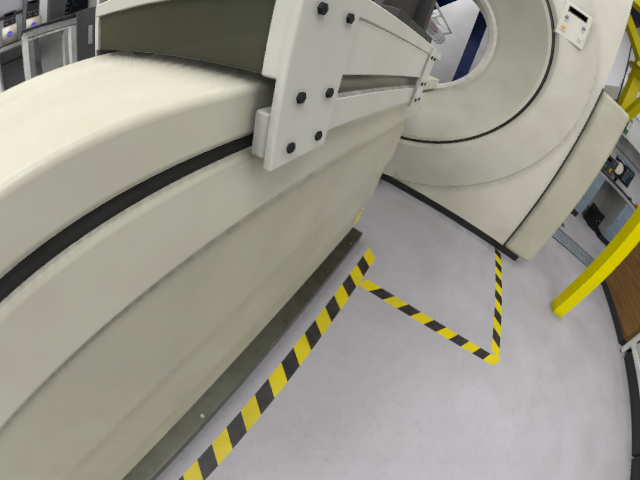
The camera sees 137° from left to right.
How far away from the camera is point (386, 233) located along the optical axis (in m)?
1.320

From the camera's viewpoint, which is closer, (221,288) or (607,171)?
(221,288)

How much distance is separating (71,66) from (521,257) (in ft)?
6.866

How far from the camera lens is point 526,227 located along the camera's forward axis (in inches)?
50.20

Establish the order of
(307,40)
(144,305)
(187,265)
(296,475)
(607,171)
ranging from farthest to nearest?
(607,171) → (296,475) → (187,265) → (144,305) → (307,40)

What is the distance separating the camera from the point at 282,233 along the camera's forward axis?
1.439 ft

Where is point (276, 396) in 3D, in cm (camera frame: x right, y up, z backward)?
(-12.7, -45.6, -68.2)

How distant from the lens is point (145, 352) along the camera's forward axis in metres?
0.245

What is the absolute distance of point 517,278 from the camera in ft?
4.401

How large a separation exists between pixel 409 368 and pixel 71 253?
96.2 centimetres

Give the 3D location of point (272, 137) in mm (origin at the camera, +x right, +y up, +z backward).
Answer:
(-40, 87, -213)

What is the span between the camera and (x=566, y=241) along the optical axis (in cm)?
203.8

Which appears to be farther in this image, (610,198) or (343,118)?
(610,198)

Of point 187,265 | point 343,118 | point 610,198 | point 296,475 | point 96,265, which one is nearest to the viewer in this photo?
point 96,265

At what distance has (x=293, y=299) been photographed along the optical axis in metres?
0.878

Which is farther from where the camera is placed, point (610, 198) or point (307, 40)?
point (610, 198)

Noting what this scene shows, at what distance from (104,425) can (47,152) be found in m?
0.343

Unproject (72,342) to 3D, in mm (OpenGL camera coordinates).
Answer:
(-197, -82, -137)

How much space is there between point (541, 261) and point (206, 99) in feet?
7.549

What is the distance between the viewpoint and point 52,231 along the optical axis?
10.0 centimetres

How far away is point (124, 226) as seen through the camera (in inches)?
6.02

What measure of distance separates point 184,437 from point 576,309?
2384 mm

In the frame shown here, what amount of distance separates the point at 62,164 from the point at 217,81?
0.145 meters
